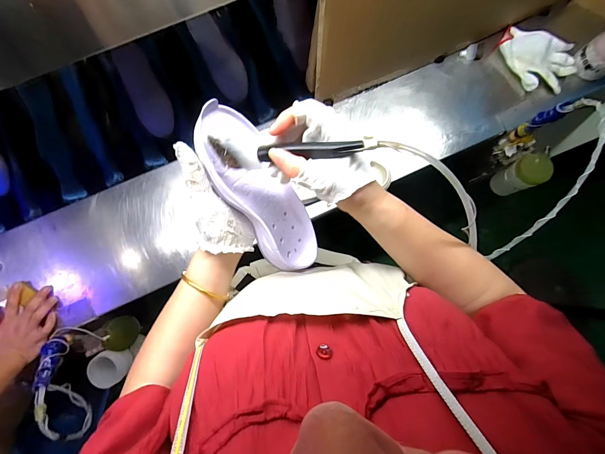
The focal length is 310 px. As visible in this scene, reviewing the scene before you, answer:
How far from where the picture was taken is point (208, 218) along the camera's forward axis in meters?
0.33

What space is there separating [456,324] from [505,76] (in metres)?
0.75

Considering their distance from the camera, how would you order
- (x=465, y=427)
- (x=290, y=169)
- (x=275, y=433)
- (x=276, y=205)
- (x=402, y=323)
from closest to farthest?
1. (x=465, y=427)
2. (x=275, y=433)
3. (x=402, y=323)
4. (x=290, y=169)
5. (x=276, y=205)

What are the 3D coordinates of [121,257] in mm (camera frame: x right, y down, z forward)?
(-382, 64, 654)

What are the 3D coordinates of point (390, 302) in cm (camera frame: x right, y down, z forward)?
(7.6, 6.5, 26.7)

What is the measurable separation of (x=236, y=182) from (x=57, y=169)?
61.1 cm

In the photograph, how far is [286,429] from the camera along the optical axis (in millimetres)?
209

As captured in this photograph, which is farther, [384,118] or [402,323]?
[384,118]

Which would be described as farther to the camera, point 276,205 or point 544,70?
point 544,70

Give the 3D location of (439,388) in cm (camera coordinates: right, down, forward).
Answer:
(9.0, 10.6, 20.4)

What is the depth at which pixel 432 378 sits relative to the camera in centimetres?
21.0

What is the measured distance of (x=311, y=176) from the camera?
0.902ft

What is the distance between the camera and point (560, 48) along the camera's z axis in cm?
71.6

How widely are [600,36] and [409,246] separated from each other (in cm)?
78.0

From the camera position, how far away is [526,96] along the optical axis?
28.33 inches

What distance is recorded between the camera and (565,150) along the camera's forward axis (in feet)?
3.10

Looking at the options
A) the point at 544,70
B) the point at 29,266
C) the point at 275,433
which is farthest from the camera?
the point at 544,70

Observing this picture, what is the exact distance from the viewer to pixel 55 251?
0.65 metres

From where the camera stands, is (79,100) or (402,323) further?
(79,100)

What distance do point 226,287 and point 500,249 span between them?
0.40 meters

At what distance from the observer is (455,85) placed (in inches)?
28.15

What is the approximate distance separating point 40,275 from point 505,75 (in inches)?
44.27

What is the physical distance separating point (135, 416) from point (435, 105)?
2.515 ft
